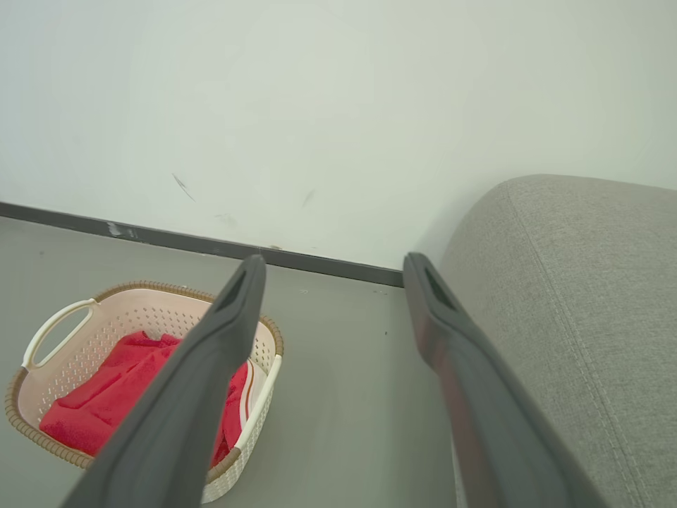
camera range to the surface at (186,92) (inches) = 21.7
excess range of the surface at (81,225) relative to the surface at (174,99) (inches) = 8.9
the surface at (619,359) range from camera (inches) = 10.1
camera range to the surface at (535,249) (inches) = 14.4
the surface at (392,162) observed depth (inches) = 22.9
3D distance between the surface at (174,99) and the surface at (186,92) (inches) = 1.1
depth of the surface at (467,341) (inches) = 3.1
d(the surface at (619,359), the surface at (81,225)) (inches) = 38.7
